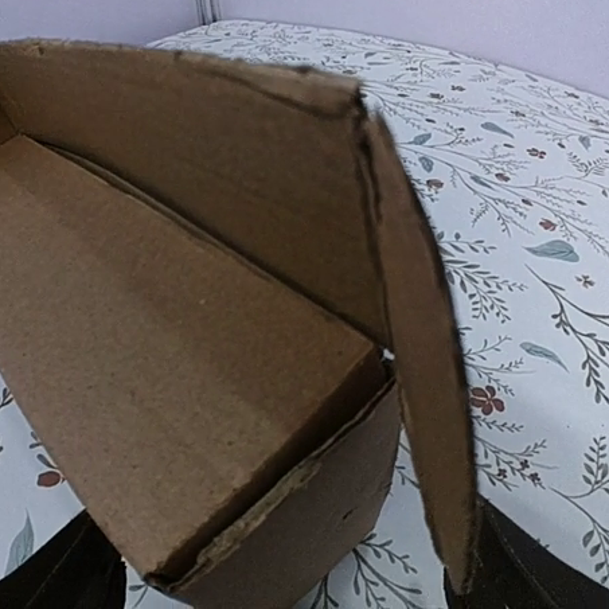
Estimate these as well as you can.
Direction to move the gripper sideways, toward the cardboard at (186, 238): left.
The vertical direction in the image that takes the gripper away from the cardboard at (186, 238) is down.
